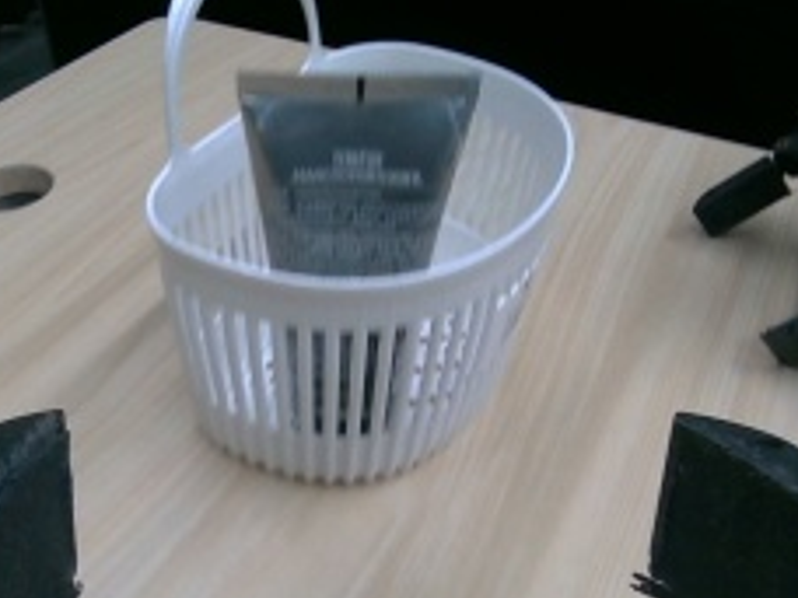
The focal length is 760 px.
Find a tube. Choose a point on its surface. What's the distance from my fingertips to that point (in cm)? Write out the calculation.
Where the fingertips would meet: at (366, 445), depth ≈ 11.2 cm
Tube: at (351, 176), depth ≈ 21.9 cm
Forward = object depth - fingertip depth = 21.9 - 11.2 = 10.7 cm
Right of the fingertips ≈ 0.6 cm
Down from the fingertips ≈ -7.2 cm
Straight-line distance = √(forward² + right² + down²) = √(10.7² + 0.6² + (-7.2)²) = 12.9 cm
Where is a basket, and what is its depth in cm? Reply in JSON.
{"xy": [351, 340], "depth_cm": 22.4}
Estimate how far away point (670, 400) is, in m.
0.314
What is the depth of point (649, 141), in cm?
45.2
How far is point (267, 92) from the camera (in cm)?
21.2
